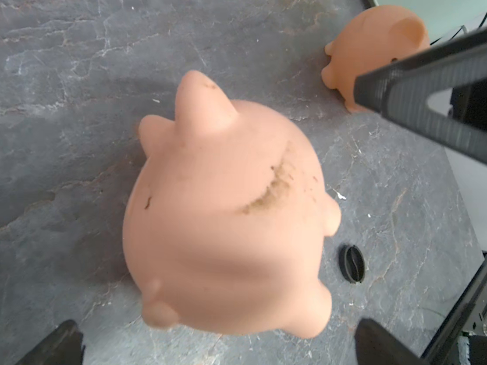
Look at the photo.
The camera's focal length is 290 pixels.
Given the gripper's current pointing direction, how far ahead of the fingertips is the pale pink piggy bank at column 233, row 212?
3.2 cm
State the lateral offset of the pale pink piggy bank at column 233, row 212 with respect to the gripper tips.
Right 0.6 cm
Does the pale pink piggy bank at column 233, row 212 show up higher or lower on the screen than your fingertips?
Higher
